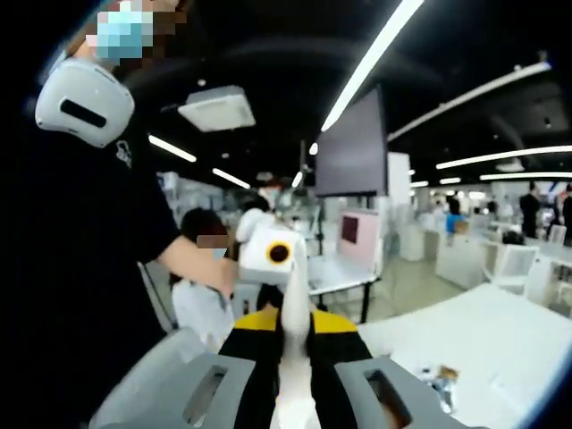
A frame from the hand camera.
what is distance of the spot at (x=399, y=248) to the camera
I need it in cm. about 362.1 centimetres
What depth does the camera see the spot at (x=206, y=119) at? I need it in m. about 2.301 metres
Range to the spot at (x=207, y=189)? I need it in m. about 4.191 metres
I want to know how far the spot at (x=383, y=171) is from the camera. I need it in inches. about 18.4 inches
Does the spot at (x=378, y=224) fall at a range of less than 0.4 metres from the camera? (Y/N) N
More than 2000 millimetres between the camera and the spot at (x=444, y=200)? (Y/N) Y
